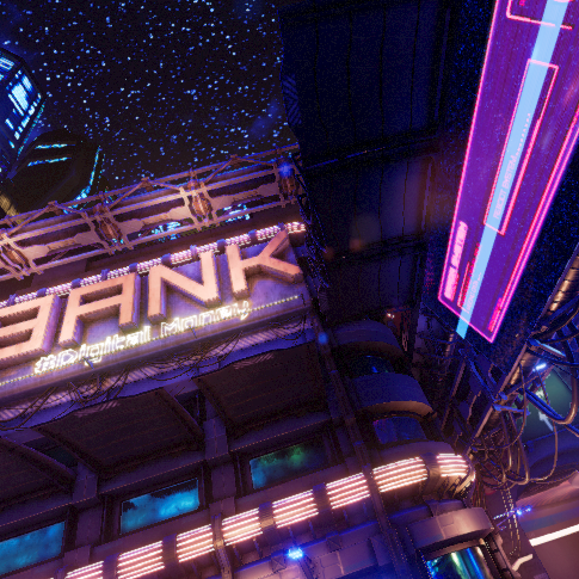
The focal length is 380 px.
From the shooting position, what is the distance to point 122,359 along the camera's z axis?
17552 millimetres

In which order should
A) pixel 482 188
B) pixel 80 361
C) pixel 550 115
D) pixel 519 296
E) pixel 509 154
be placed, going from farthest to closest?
pixel 80 361
pixel 519 296
pixel 482 188
pixel 509 154
pixel 550 115

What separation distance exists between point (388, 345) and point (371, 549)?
27.3ft

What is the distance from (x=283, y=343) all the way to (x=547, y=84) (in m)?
13.6

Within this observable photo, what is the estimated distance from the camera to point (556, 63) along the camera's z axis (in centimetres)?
710

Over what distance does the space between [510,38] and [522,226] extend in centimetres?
453

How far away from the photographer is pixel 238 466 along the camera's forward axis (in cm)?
1492

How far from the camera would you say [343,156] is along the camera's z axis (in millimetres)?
11417

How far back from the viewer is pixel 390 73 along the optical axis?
382 inches

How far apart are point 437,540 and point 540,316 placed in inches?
304

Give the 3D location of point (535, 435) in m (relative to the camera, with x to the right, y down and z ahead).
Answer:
(21.20, 12.43, 32.69)

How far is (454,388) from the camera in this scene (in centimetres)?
1938

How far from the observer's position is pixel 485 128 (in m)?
9.24

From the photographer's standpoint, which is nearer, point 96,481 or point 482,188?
point 482,188

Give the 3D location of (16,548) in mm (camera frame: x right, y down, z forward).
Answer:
(-9937, 9403, 15084)

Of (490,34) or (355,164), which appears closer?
(490,34)

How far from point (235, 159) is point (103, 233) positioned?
815 centimetres

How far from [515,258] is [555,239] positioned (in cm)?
150

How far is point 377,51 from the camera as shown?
926cm

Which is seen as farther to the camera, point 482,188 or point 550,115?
point 482,188

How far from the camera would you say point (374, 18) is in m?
8.68

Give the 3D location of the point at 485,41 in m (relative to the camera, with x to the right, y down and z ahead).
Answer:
(4.43, -5.61, 8.08)

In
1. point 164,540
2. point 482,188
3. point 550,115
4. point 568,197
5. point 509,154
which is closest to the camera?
point 550,115
